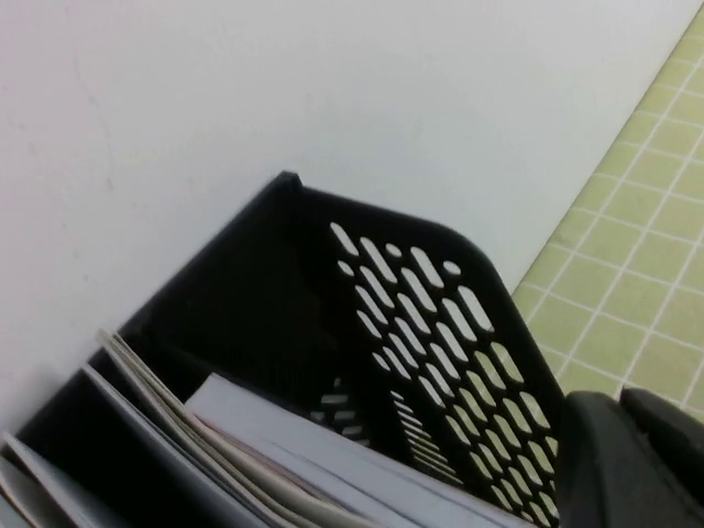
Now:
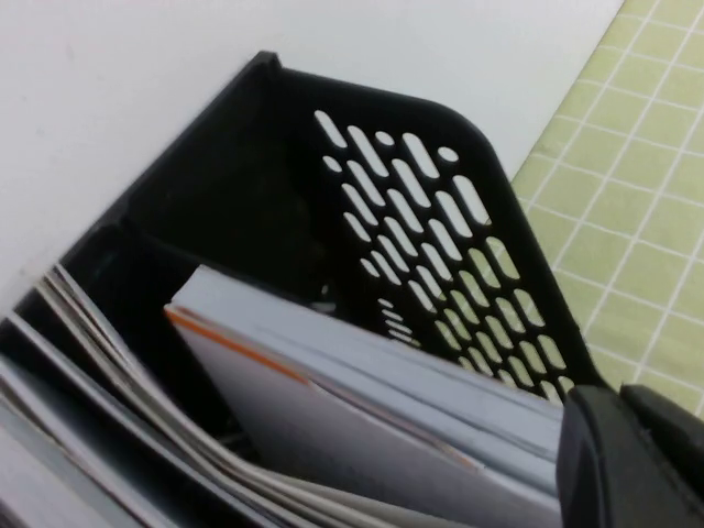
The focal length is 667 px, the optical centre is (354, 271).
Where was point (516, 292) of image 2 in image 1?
[522, 394]
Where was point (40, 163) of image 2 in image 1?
[75, 277]
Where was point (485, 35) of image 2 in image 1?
[498, 139]
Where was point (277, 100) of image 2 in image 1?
[296, 211]
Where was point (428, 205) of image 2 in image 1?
[435, 310]
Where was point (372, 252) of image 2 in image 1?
[383, 348]
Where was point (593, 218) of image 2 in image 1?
[609, 309]
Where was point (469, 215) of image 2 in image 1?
[473, 321]
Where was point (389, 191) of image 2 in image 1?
[399, 295]
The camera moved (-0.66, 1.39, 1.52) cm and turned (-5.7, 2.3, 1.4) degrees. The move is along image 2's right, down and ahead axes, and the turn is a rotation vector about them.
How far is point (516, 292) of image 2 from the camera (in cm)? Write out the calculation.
Match in image 1: (522, 394)
Lens distortion: small
Without the rotation = (522, 394) rotated by (5.7, -2.3, -1.4) degrees = (494, 322)
Shift in y = 322 - 292 = 30 px
Pixels from centre = 322 - 271 = 51 px
Depth = (focal length · move down - pixels from centre · move ahead) / shift = (667 · 1.39 - 51 · 1.52) / 30 = (927.13 - 77.52) / 30 = 849.61 / 30 = 28.3 cm
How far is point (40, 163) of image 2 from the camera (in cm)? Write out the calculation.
Match in image 1: (75, 277)
Lens distortion: small
Without the rotation = (75, 277) rotated by (5.7, -2.3, -1.4) degrees = (41, 217)
Shift in y = 217 - 163 = 54 px
Pixels from centre = 217 - 271 = -54 px
Depth = (focal length · move down - pixels from centre · move ahead) / shift = (667 · 1.39 - (-54) · 1.52) / 54 = (927.13 - (-82.08)) / 54 = 1009.21 / 54 = 18.7 cm
